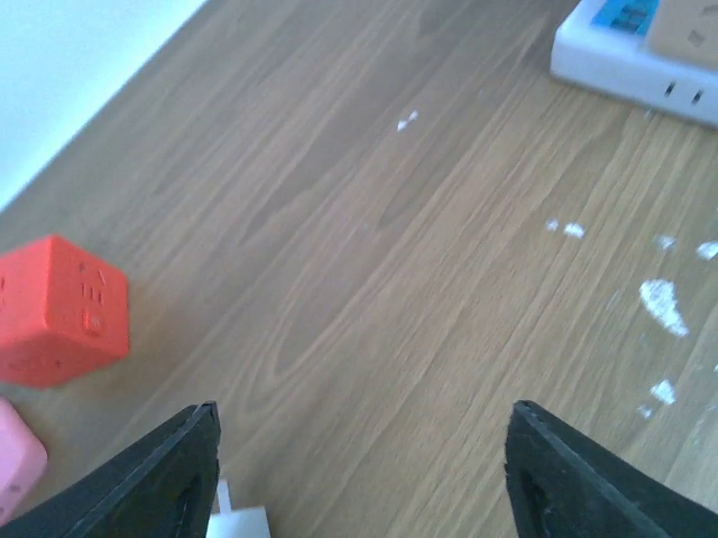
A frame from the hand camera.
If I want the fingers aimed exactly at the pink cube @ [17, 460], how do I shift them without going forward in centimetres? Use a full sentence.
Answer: The end effector points straight at the pink cube @ [17, 460] after shifting 18.3cm to the left and 11.8cm down.
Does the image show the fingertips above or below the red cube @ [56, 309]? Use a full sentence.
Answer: The fingertips appear below the red cube @ [56, 309] in the image.
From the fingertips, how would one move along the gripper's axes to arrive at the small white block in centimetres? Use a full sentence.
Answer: To land the fingertips on the small white block, translate the gripper 5.3cm to the left, 11.2cm down and 5.7cm forward.
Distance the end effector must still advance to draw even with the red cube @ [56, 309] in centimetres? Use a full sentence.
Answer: Projected onto the approach axis, the distance from the fingertips to the red cube @ [56, 309] comes to 11.9cm.
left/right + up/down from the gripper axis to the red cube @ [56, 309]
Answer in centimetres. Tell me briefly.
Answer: Move the gripper 15.2cm to the left and 3.9cm down.
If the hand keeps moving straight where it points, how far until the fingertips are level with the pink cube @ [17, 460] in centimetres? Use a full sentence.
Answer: The gripper's remaining advance to be level with the pink cube @ [17, 460] is 9.6cm.
